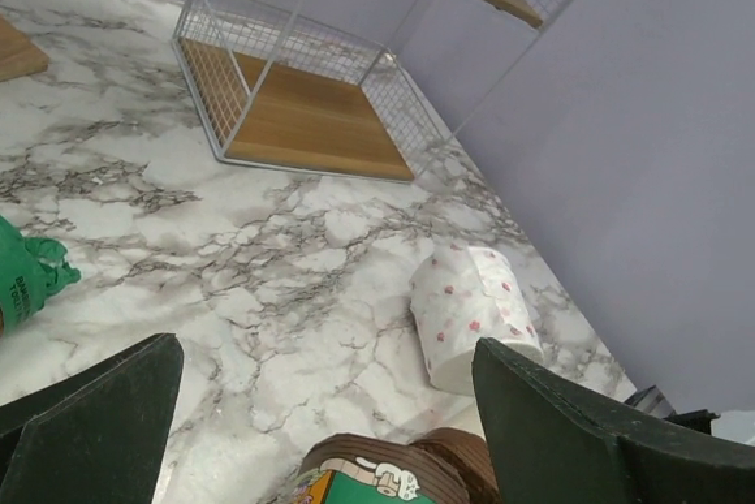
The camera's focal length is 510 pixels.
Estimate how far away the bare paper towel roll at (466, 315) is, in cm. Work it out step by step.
Actual span ~ 10.5 cm
Edge pixels: (419, 333), (521, 296)
Apparent span = sqrt((521 - 419)**2 + (333 - 296)**2) = 109 px
Depth = focal length * actual span / apparent span = 510 * 10.5 / 109 = 49.1 cm
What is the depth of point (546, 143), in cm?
81.9
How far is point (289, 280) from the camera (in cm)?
49.1
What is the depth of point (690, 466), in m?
0.06
